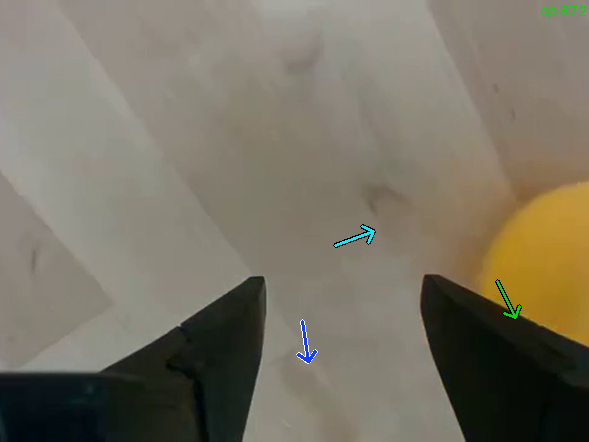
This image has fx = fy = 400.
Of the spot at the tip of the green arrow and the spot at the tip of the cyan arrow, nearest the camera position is the spot at the tip of the green arrow.
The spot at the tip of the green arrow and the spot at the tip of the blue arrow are 92 mm apart.
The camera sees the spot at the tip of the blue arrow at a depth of 154 mm.
